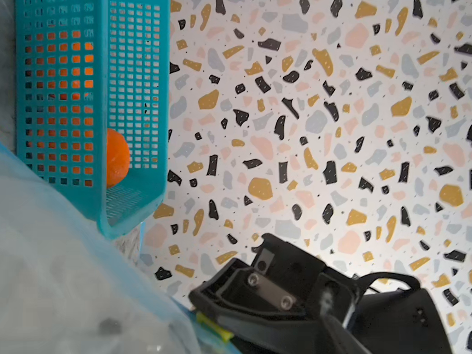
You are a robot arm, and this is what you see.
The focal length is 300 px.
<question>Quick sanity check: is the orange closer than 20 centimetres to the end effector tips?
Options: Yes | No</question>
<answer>No</answer>
